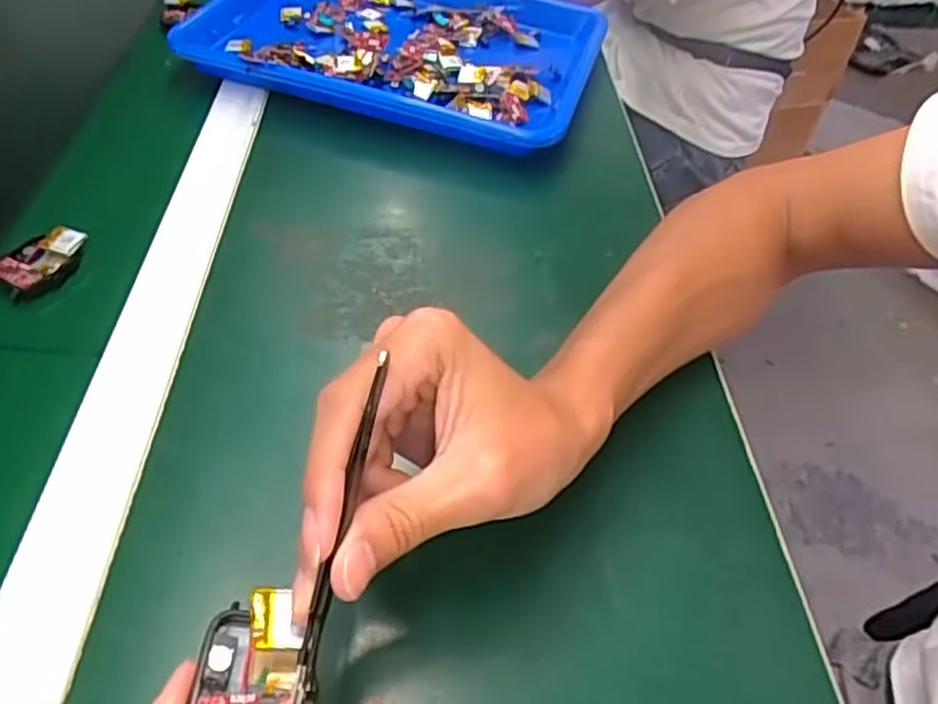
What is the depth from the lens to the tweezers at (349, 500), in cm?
23.3
